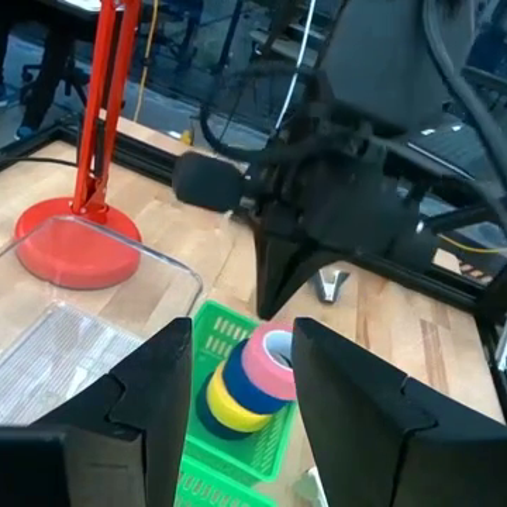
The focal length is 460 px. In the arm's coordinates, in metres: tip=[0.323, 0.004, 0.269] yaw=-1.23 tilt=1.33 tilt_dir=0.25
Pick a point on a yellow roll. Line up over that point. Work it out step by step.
Yellow roll: at (231, 403)
Where the gripper would land: below the picture
Offset right in the picture ≈ 0.091 m
Offset up in the picture ≈ 0.167 m
Picture right, in the arm's axes = (cos(yaw), sin(yaw)) = (cos(-1.23), sin(-1.23)) = (0.334, -0.942)
Picture up, in the arm's axes = (-sin(yaw), cos(yaw)) = (0.942, 0.334)
Move = offset right · picture right + offset up · picture up = 0.091 · (0.334, -0.942) + 0.167 · (0.942, 0.334) = (0.188, -0.030) m
Goal = tip + move = (0.323, 0.004) + (0.188, -0.030) = (0.511, -0.026) m
Length of the move = √(0.188² + (-0.030)²) = 0.190 m
Already lined up (within 0.02 m)? 0.190 ≥ 0.02, so no
